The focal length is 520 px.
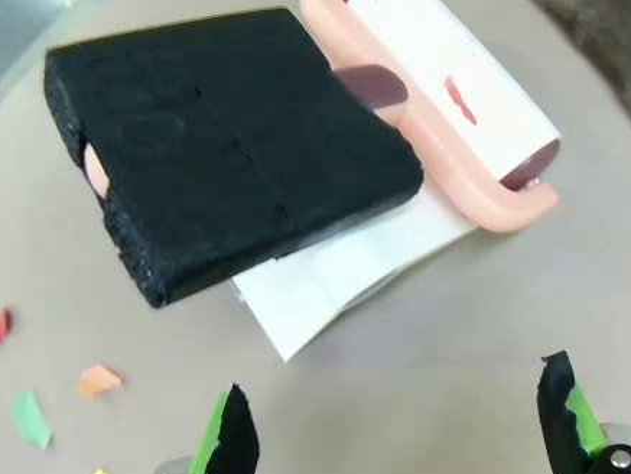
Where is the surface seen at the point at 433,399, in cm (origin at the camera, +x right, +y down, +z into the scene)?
(5.5, 7.7, 23.4)

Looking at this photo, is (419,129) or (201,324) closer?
(419,129)

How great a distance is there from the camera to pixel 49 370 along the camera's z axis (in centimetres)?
28.6

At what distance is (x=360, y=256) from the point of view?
0.16 m

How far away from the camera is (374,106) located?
172mm

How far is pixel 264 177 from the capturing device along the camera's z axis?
125mm

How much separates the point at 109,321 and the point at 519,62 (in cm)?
26.0

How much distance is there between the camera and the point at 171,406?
26.4 centimetres

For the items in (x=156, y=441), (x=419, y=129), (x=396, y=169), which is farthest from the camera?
(x=156, y=441)

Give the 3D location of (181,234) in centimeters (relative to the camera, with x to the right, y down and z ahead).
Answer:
(-2.9, 0.0, 10.9)

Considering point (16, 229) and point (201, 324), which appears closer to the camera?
point (201, 324)

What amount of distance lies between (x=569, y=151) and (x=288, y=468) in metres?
0.21

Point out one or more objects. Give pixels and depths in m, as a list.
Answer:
- black block (230, 142): 0.127 m
- pink lint roller (454, 91): 0.187 m

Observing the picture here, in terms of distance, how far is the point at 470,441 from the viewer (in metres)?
0.23

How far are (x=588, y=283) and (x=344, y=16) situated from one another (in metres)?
0.16

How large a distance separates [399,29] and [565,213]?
116mm

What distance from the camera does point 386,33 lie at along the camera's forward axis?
19.6cm

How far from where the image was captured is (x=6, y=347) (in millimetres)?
296
